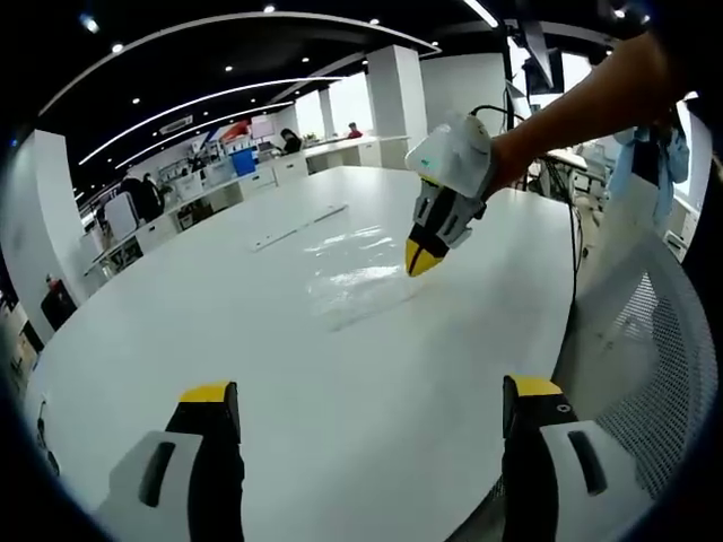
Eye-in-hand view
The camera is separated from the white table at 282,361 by 10 in.
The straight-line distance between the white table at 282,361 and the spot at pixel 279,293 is 6 in.
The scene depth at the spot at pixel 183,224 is 140 in.
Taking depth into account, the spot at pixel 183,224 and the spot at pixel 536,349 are 201 in apart.
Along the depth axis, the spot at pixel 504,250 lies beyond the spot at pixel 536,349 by 7 in.
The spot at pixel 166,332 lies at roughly 12 in from the camera.
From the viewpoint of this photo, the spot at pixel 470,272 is 14 in away.
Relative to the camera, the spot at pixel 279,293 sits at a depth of 14 in.
